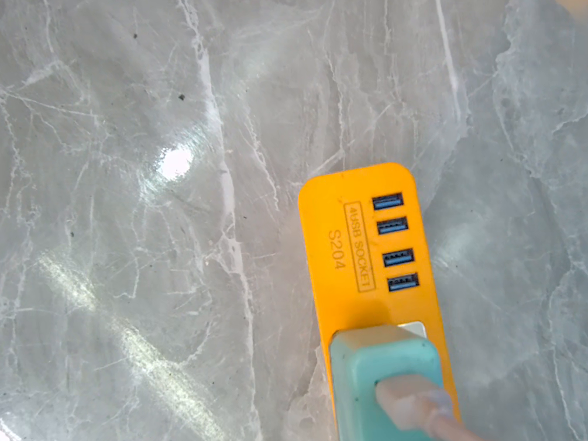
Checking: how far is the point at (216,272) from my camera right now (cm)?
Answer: 19.1
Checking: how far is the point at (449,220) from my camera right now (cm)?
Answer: 18.4
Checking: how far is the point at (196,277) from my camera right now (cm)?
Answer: 19.1
